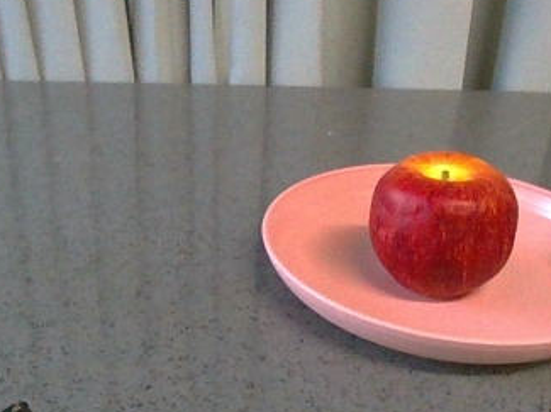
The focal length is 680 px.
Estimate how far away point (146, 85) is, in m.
0.72
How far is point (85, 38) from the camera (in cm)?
70.4
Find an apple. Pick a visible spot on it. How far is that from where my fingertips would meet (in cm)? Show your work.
Where the fingertips would meet: at (307, 411), depth ≈ 10.2 cm
Apple: at (443, 207), depth ≈ 30.7 cm
Forward = object depth − fingertip depth = 30.7 − 10.2 = 20.5 cm
Right of the fingertips ≈ 7.9 cm
Down from the fingertips ≈ -4.9 cm
Straight-line distance = √(forward² + right² + down²) = √(20.5² + 7.9² + (-4.9)²) = 22.5 cm
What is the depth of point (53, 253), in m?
0.39
